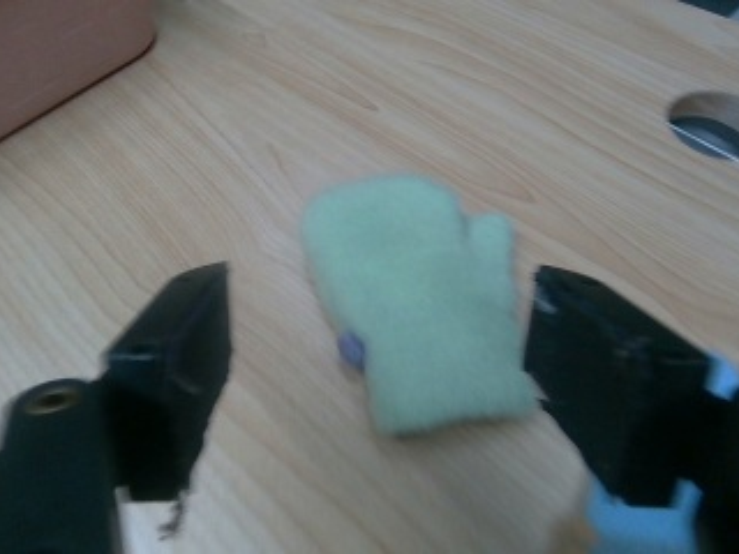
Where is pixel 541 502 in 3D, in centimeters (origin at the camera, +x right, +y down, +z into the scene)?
(5.9, 7.8, 17.8)

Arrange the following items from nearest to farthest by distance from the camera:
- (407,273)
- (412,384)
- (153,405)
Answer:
(153,405) < (412,384) < (407,273)

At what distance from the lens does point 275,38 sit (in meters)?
0.312

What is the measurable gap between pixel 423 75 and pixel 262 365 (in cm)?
19.2

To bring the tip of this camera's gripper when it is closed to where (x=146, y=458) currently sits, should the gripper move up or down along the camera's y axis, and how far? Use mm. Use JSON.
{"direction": "down", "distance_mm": 20}

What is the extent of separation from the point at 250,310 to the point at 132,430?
14.9 cm

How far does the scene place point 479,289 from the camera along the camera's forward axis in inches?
7.81

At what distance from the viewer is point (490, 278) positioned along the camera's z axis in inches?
8.01

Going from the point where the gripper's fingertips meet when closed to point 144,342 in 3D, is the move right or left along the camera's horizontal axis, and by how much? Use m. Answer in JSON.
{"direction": "left", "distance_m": 0.031}

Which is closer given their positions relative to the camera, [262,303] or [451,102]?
[262,303]

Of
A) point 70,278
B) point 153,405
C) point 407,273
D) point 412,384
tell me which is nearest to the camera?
point 153,405

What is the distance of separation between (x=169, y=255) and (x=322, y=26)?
0.602 feet

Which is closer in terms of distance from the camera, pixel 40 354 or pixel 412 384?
pixel 412 384

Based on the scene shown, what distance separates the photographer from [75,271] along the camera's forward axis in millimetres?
227

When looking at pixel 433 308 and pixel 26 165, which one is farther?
pixel 26 165

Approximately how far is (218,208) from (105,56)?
0.134 meters

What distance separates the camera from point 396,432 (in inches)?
7.09

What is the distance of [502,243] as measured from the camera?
0.215 metres

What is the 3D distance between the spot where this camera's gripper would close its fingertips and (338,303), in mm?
91

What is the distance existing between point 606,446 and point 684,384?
15 mm

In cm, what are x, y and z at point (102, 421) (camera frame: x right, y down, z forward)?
(-3.4, 1.9, 6.2)

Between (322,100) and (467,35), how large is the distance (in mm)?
101

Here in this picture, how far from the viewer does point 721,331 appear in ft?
0.689

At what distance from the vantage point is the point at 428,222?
209 millimetres

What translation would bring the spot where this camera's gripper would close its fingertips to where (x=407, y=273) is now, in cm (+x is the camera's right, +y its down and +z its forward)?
(1.5, -0.8, 8.7)

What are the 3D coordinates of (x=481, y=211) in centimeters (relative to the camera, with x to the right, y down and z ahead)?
(5.2, -3.1, 24.2)

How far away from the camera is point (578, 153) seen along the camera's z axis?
26.0cm
